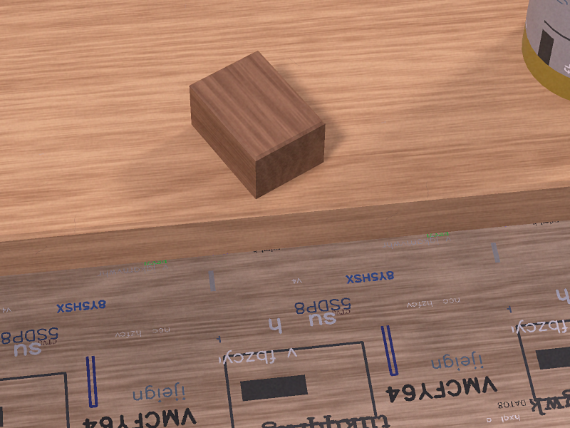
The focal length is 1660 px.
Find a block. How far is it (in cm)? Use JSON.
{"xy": [257, 124], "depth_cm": 72.8}
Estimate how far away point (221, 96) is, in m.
0.738
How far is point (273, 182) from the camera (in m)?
0.739
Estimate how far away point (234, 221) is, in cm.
73.9
